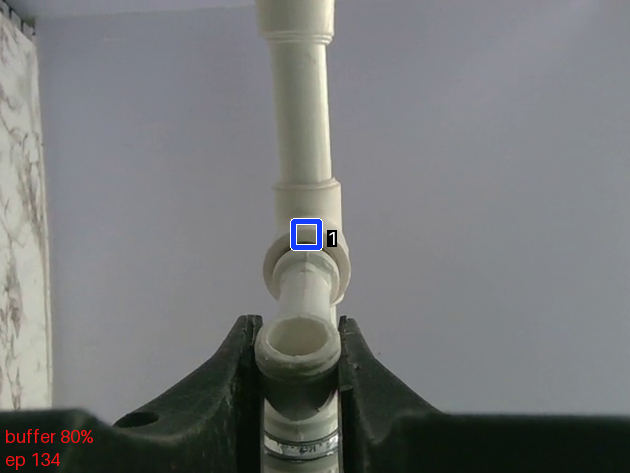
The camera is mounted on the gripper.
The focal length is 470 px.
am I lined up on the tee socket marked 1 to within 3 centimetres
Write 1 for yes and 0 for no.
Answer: 1
